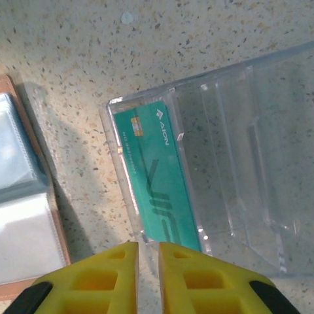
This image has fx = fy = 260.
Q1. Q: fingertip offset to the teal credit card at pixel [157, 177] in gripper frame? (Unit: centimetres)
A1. Right 1 cm, up 0 cm, forward 6 cm

